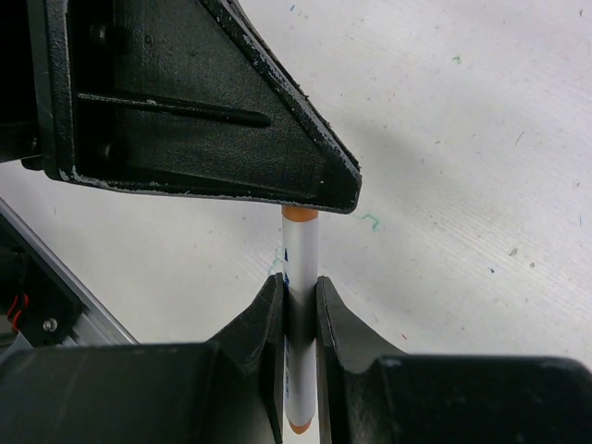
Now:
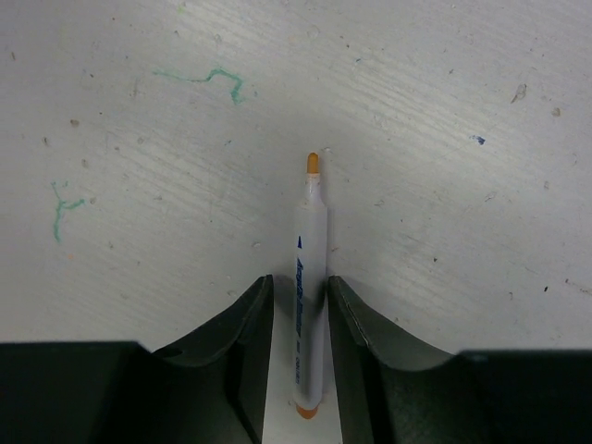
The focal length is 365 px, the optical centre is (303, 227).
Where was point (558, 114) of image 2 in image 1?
[533, 265]
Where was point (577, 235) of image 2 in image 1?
[544, 331]
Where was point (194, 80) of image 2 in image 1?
[356, 217]
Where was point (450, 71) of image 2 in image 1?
[479, 235]
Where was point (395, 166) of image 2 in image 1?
[446, 274]
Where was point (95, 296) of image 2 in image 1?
hidden
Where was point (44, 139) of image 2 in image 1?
[279, 228]
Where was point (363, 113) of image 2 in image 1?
[433, 246]
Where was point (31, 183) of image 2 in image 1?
[266, 247]
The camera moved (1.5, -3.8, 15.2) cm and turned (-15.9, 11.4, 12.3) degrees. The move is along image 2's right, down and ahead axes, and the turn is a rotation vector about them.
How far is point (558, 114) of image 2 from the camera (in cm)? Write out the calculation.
Match in image 1: (533, 265)
Lens distortion: small
Without the rotation = (533, 265) rotated by (15.9, -11.4, -12.3) degrees = (438, 125)
Shift in x = 438 − 558 = -120 px
Pixels from centre = 438 − 303 = 135 px
Depth = (focal length × move right − pixels from centre × move ahead) / shift = (365 × 1.5 − 135 × 15.2) / (-120) = (547.5 − 2052) / (-120) = -1504.5 / (-120) = 12.5 cm
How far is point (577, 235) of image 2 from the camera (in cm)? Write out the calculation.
Match in image 1: (544, 331)
Lens distortion: small
Without the rotation = (544, 331) rotated by (15.9, -11.4, -12.3) degrees = (451, 183)
Shift in x = 451 − 577 = -126 px
Pixels from centre = 451 − 303 = 148 px
Depth = (focal length × move right − pixels from centre × move ahead) / shift = (365 × 1.5 − 148 × 15.2) / (-126) = (547.5 − 2249.6) / (-126) = -1702.1 / (-126) = 13.5 cm
